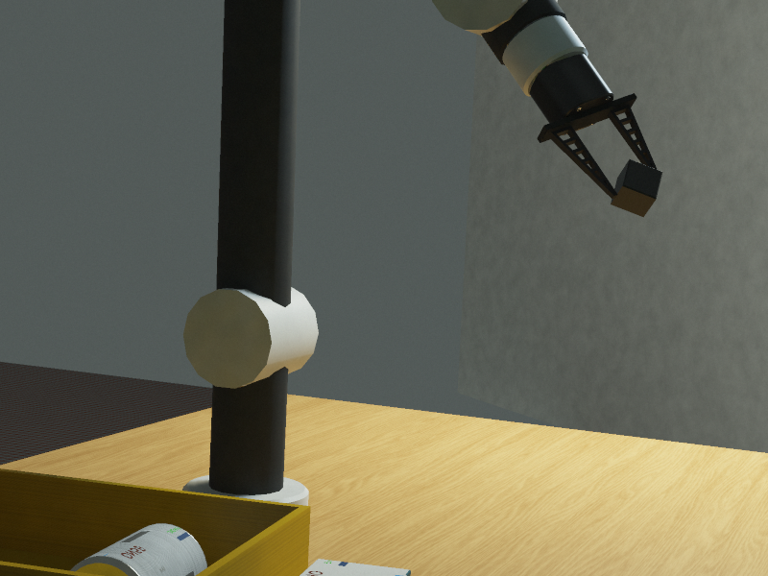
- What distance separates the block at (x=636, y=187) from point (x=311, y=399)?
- Approximately 3.4 ft.
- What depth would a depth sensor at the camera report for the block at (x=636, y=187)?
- Approximately 4.0 ft.
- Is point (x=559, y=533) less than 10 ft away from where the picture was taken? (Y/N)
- Y.
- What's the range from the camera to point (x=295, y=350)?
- Approximately 4.5 ft.
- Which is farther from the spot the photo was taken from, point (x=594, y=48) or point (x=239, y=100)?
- Point (x=594, y=48).
